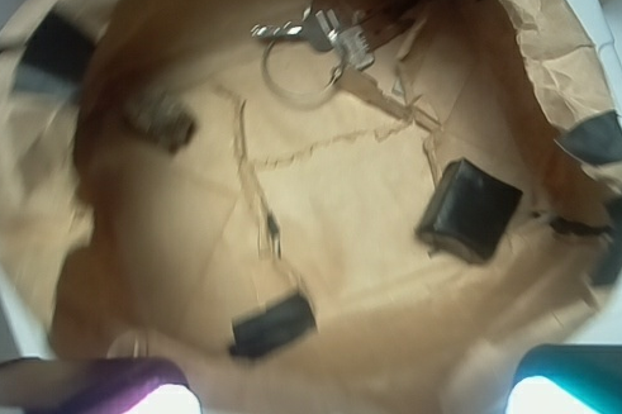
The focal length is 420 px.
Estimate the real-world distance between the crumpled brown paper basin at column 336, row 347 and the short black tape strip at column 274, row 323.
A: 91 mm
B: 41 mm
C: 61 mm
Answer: B
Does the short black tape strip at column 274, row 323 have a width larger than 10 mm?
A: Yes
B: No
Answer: A
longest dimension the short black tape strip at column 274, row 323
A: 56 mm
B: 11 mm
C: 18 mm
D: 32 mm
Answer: A
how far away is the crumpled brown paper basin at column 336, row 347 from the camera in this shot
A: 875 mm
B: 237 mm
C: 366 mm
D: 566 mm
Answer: B
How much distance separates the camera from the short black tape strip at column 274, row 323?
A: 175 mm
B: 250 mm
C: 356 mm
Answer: B
